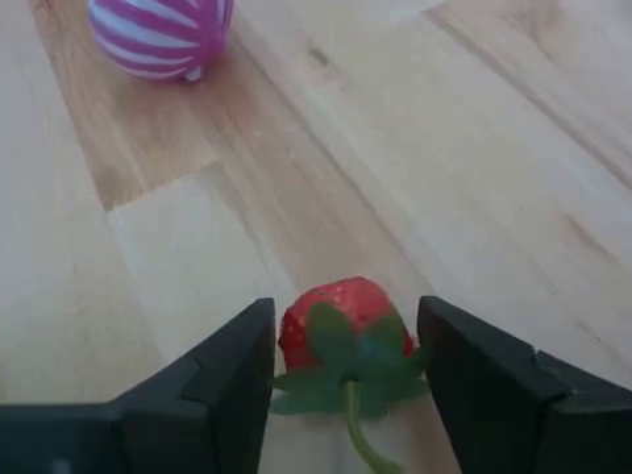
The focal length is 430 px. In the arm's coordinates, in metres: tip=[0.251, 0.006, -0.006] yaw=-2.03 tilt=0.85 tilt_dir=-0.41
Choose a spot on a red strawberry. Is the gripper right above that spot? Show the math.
Red strawberry: pixel (353, 294)
Where the gripper would land: (348, 313)
Offset right in the picture ~ 0.002 m
Offset up in the picture ~ 0.003 m
Picture right, in the arm's axes = (cos(yaw), sin(yaw)) = (cos(-2.03), sin(-2.03)) = (-0.443, -0.896)
Picture up, in the arm's axes = (-sin(yaw), cos(yaw)) = (0.896, -0.443)
Move = offset right * picture right + offset up * picture up = 0.002 * (-0.443, -0.896) + 0.003 * (0.896, -0.443) = (0.002, -0.003) m
New position = tip + move = (0.251, 0.006) + (0.002, -0.003) = (0.253, 0.003) m
Distance to move = sqrt(0.002**2 + (-0.003)**2) = 0.004 m
Lined up (within 0.02 m)? 0.004 < 0.02, so yes
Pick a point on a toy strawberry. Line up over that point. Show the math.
Toy strawberry: pixel (353, 361)
Where the gripper would land: (348, 313)
Offset right in the picture ~ 0.001 m
Offset up in the picture ~ -0.013 m
Picture right, in the arm's axes = (cos(yaw), sin(yaw)) = (cos(-2.03), sin(-2.03)) = (-0.443, -0.896)
Picture up, in the arm's axes = (-sin(yaw), cos(yaw)) = (0.896, -0.443)
Move = offset right * picture right + offset up * picture up = 0.001 * (-0.443, -0.896) + (-0.013) * (0.896, -0.443) = (-0.012, 0.005) m
New position = tip + move = (0.251, 0.006) + (-0.012, 0.005) = (0.239, 0.011) m
Distance to move = sqrt((-0.012)**2 + 0.005**2) = 0.013 m
Already lined up (within 0.02 m)? 0.013 < 0.02, so yes
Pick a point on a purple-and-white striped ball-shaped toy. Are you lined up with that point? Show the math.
Purple-and-white striped ball-shaped toy: pixel (161, 37)
Where the gripper would land: (348, 313)
Offset right in the picture ~ -0.060 m
Offset up in the picture ~ 0.097 m
Picture right, in the arm's axes = (cos(yaw), sin(yaw)) = (cos(-2.03), sin(-2.03)) = (-0.443, -0.896)
Picture up, in the arm's axes = (-sin(yaw), cos(yaw)) = (0.896, -0.443)
Move = offset right * picture right + offset up * picture up = -0.060 * (-0.443, -0.896) + 0.097 * (0.896, -0.443) = (0.113, 0.011) m
New position = tip + move = (0.251, 0.006) + (0.113, 0.011) = (0.364, 0.017) m
Distance to move = sqrt(0.113**2 + 0.011**2) = 0.114 m
Lined up (within 0.02 m)? 0.114 >= 0.02, so no
